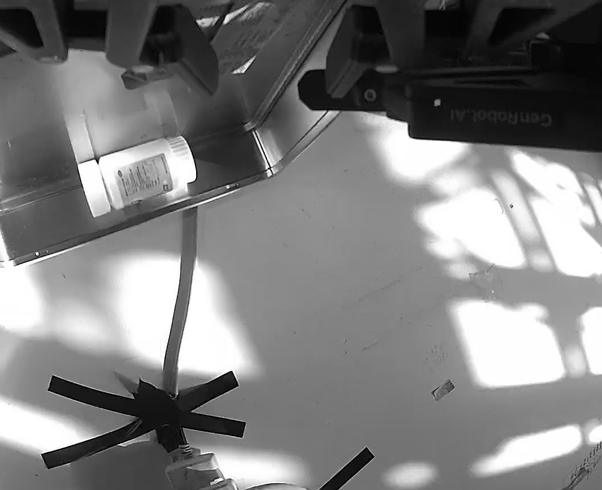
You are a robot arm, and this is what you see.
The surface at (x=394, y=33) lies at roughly 8 cm from the camera.
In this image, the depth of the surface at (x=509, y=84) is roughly 11 cm.
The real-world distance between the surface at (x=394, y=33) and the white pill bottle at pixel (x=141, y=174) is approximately 32 cm.
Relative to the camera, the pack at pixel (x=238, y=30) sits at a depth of 21 cm.
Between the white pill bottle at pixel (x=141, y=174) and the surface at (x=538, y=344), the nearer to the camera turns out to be the white pill bottle at pixel (x=141, y=174).
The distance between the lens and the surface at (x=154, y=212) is 40 cm.
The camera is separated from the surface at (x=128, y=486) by 38 cm.
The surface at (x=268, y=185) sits 48 cm from the camera.
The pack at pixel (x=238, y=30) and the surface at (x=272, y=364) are 34 cm apart.
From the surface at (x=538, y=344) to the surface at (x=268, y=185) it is 46 cm.
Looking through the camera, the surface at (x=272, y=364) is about 45 cm away.
